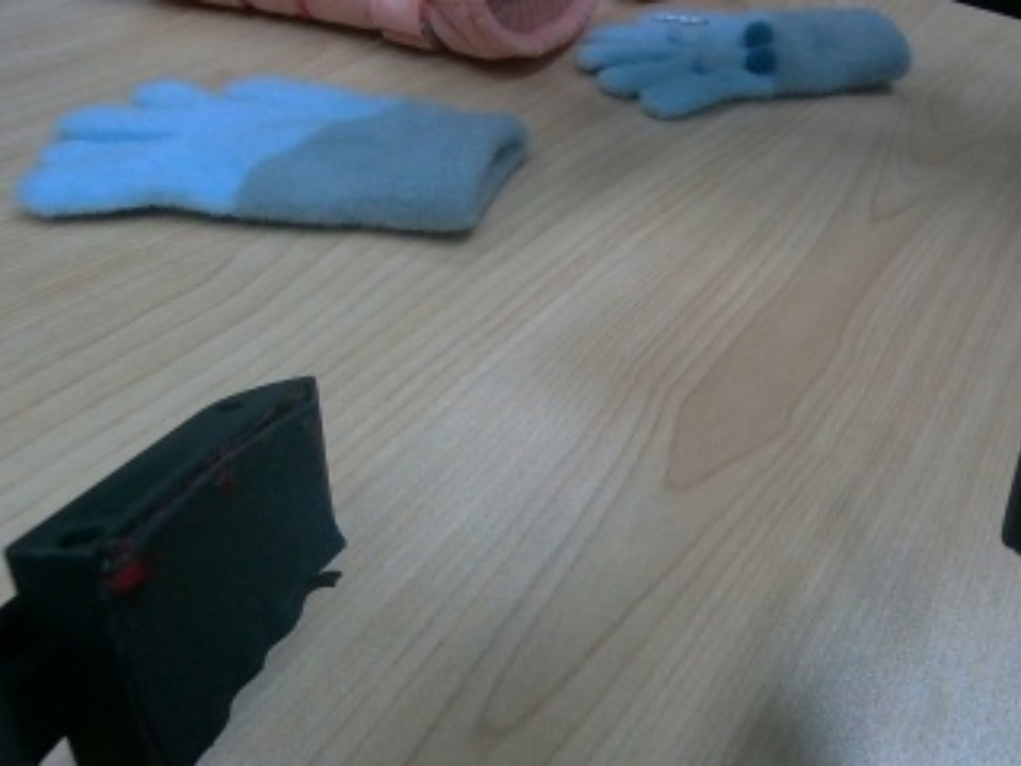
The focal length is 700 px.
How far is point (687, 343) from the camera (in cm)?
17.6
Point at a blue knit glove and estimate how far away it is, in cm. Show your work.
Position in the image: (269, 151)
Edges: (48, 143), (523, 163)
Span in pixels = sqrt((523 - 48)^2 + (163 - 143)^2) = 475 px
Physical span: about 14.0 cm
Depth = focal length * physical span / span in pixels = 700 * 14.0 / 475 = 20.6 cm
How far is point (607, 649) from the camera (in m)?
0.121
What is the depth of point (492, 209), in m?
0.209
